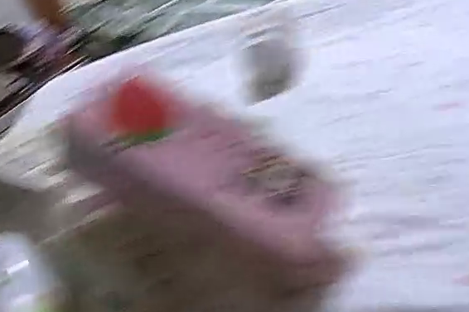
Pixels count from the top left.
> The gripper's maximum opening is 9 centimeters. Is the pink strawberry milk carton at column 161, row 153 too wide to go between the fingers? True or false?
False
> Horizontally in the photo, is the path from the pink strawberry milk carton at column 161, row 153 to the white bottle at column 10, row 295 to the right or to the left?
Left
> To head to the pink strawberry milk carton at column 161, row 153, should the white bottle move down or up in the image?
Up
